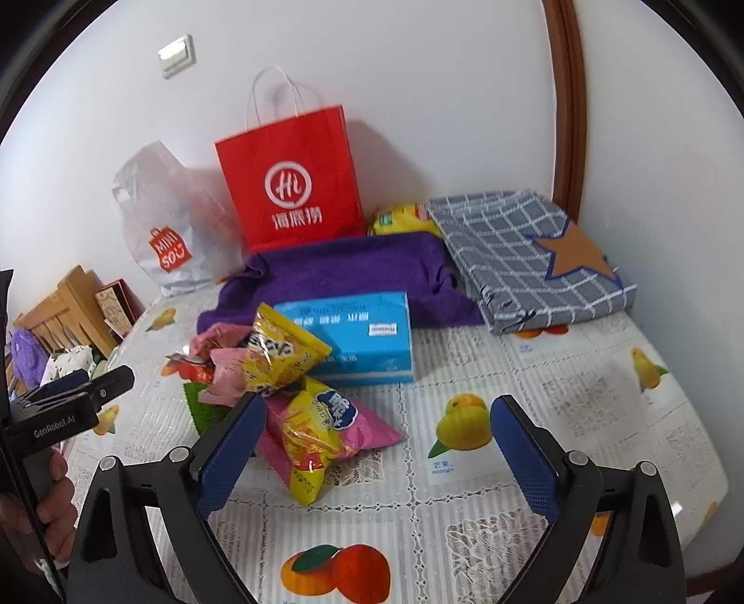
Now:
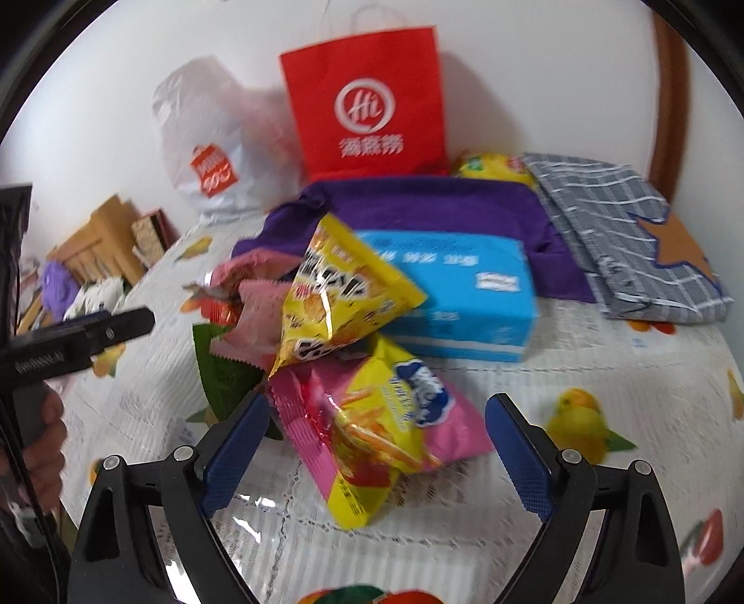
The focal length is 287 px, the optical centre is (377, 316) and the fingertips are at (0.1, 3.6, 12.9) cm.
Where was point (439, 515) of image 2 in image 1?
[364, 489]
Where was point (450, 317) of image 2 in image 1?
[351, 358]
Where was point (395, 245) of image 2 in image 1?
[313, 312]
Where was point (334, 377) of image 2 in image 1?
[279, 405]
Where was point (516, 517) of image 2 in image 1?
[419, 485]
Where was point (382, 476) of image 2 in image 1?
[316, 461]
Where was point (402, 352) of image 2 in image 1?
[322, 385]
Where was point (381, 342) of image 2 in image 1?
[307, 381]
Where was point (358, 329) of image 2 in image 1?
[291, 375]
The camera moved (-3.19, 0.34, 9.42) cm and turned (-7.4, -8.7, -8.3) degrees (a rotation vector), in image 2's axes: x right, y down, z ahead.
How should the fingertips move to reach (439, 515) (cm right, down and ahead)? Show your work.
In image 1: (364, 489)
Lens distortion: too large to triangulate
Estimated depth ~ 13.3 cm
Right of the camera ~ 3.5 cm
Down from the camera ~ 11.5 cm
Offset = (right, down, depth) - fingertips = (3.5, 11.5, 13.3) - (0.1, 3.6, 12.9) = (3.4, 7.9, 0.4) cm
Between the fingers? no
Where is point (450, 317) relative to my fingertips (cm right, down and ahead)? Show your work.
In image 1: (351, 358)
Lens distortion: small
Corrected for the turn = (351, 358) rotated by (7.4, 8.7, 8.3) degrees = (392, 320)
Shift in x = 392 - 450 = -58 px
Pixels from centre = 392 - 377 = 15 px
Depth = (focal length * move right - pixels from centre * move ahead) / shift = (287 * (-3.19) - 15 * 9.42) / (-58) = (-915.53 - 141.3) / (-58) = -1056.83 / (-58) = 18.2 cm
Right of the camera = (x - centre x) * depth / focal length = (450 - 377) * 18.2 / 287 = 4.6 cm
Down from the camera = (y - centre y) * depth / focal length = (317 - 316) * 18.2 / 287 = 0.1 cm
Offset = (right, down, depth) - fingertips = (4.6, 0.1, 18.2) - (0.1, 3.6, 12.9) = (4.5, -3.5, 5.3) cm
Between the fingers? no
